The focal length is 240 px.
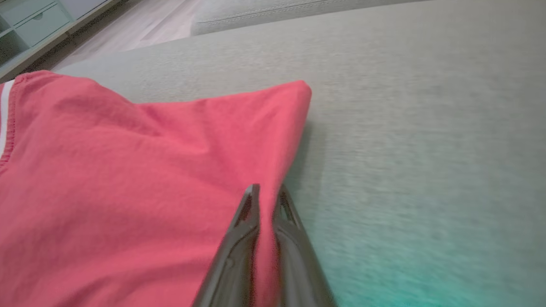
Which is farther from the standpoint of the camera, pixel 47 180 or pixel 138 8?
pixel 138 8

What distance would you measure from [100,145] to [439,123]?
0.172 metres

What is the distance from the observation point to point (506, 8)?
190 millimetres

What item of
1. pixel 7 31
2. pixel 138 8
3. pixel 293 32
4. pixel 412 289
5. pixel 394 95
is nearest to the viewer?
pixel 412 289

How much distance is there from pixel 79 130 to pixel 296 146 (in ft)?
0.384

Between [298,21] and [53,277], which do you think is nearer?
[53,277]

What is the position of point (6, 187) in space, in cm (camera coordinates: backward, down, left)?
(-12.7, 1.9, 15.8)

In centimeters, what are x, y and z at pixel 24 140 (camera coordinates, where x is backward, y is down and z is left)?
(-13.7, -0.8, 15.4)

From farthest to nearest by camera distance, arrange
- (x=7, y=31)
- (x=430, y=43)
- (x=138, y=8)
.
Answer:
1. (x=138, y=8)
2. (x=7, y=31)
3. (x=430, y=43)

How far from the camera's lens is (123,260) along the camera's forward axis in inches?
3.67

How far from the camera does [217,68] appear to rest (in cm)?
21.4

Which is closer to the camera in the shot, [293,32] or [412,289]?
[412,289]

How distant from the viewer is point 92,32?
2144 mm

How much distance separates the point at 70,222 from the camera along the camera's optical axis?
9.9 cm

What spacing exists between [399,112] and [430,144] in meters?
0.026

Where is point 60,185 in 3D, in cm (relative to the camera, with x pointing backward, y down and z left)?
(-10.7, 1.5, 10.2)

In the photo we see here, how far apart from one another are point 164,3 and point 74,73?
94.10 inches

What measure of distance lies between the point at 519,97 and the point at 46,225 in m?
0.237

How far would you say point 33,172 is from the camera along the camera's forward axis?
0.380 feet

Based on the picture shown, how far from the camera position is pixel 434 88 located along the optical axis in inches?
5.39

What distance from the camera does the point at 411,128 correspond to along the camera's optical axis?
0.122m

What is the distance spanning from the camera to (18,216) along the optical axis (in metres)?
0.105

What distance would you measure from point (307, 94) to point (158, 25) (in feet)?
6.747
